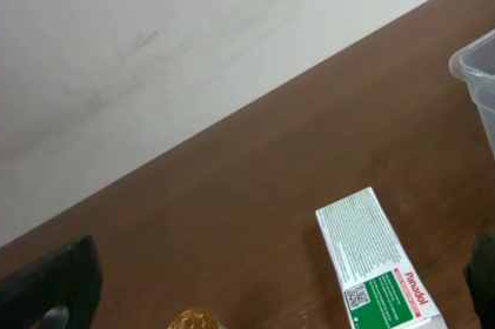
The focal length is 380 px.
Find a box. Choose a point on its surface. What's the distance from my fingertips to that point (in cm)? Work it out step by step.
Where the fingertips would meet: pixel (284, 253), depth ≈ 9.5 cm
Box: pixel (389, 303), depth ≈ 22.6 cm
Ahead = object depth - fingertip depth = 22.6 - 9.5 = 13.1 cm
Right of the fingertips ≈ 6.1 cm
Down from the fingertips ≈ 7.7 cm
Straight-line distance = √(ahead² + right² + down²) = √(13.1² + 6.1² + 7.7²) = 16.4 cm
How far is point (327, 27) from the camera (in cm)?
62.4
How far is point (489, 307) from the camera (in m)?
0.086
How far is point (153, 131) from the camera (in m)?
0.621
